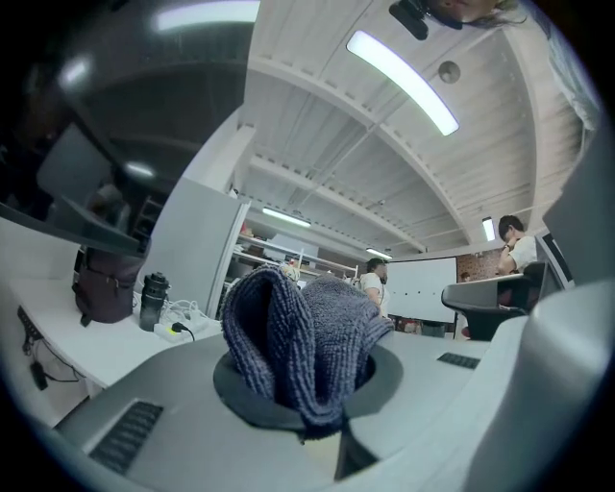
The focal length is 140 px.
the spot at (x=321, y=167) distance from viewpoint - 226 centimetres
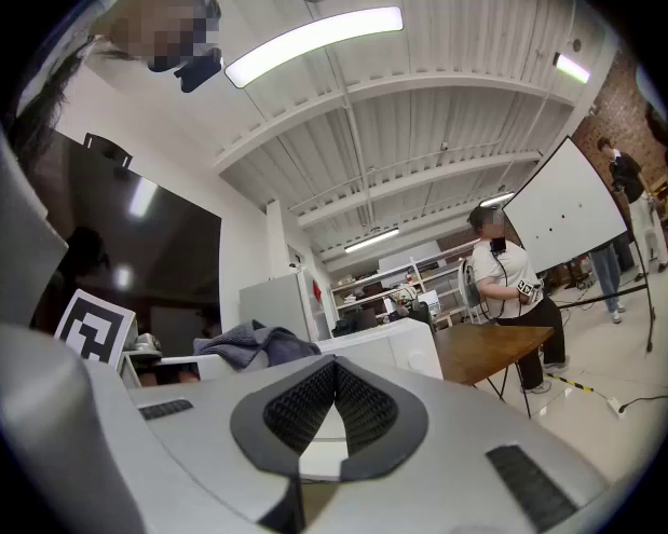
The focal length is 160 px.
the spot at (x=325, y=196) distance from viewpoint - 244 centimetres
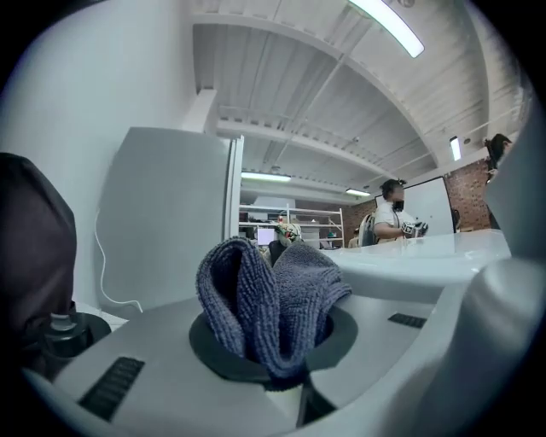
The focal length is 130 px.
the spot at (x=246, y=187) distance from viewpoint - 361 centimetres
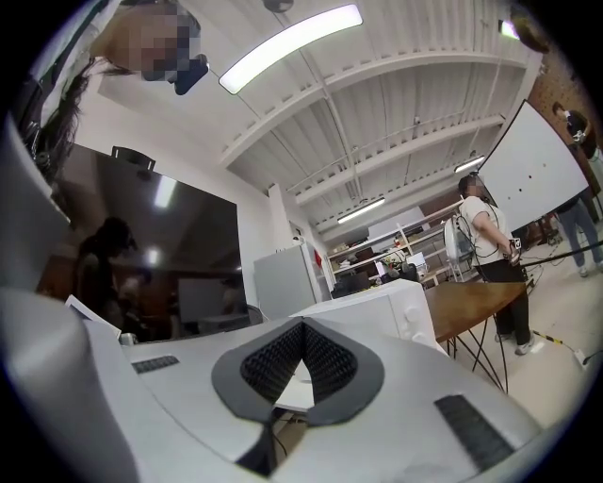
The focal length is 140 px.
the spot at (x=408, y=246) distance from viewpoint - 288 centimetres
